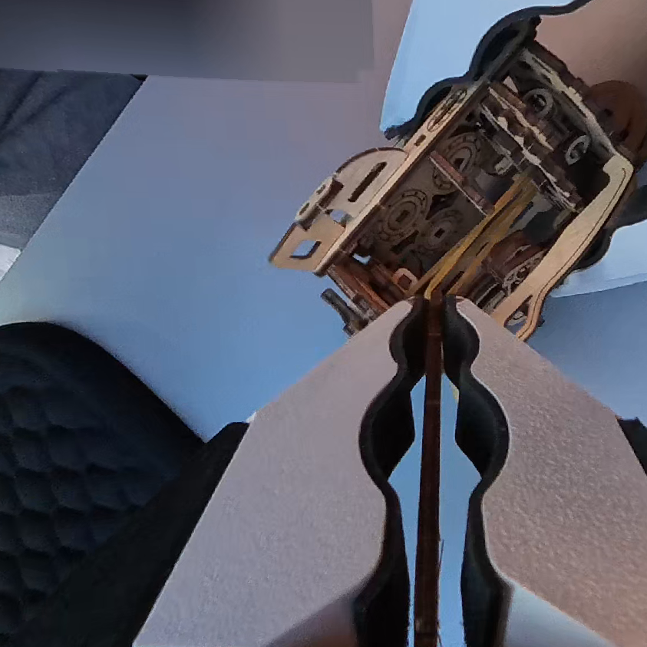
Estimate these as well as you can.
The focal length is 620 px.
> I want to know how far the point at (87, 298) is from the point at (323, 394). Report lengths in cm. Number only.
19.8
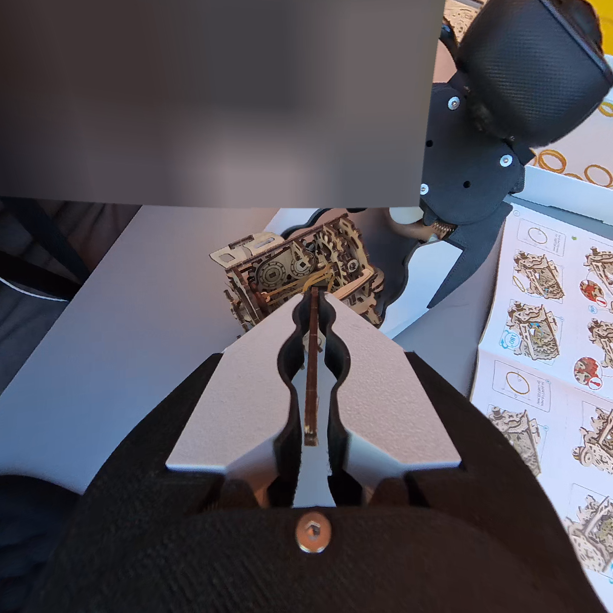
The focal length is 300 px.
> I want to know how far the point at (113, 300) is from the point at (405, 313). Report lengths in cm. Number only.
21.5
